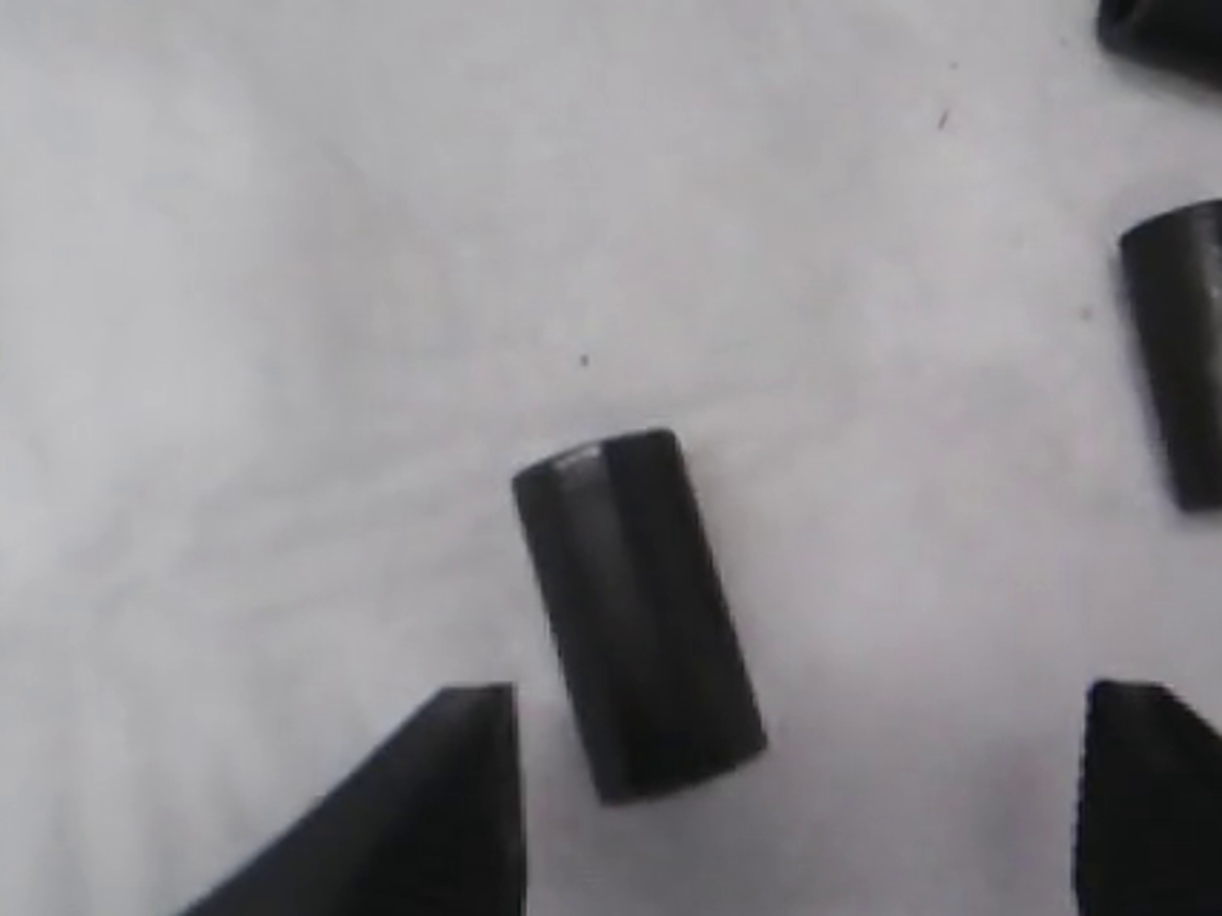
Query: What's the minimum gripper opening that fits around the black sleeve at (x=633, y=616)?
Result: roughly 1.8 cm
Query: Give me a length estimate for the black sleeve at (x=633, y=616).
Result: Around 3.3 cm, longest side.
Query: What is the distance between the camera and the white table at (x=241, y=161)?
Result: About 14.2 cm from the camera.
